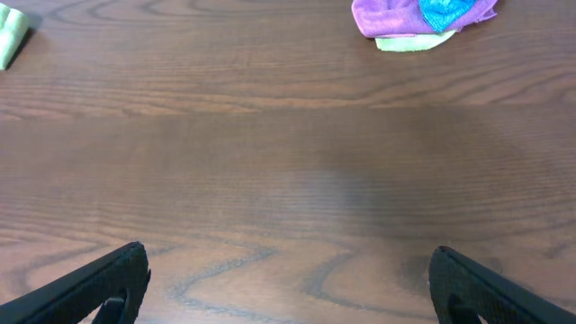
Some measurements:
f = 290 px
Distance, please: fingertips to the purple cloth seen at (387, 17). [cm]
I estimate 39.2 cm.

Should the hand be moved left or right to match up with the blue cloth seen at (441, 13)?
Right!

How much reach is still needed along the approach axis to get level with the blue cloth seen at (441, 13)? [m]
Roughly 0.335 m ahead of the tips.

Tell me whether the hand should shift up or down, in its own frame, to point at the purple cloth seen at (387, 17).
Shift up.

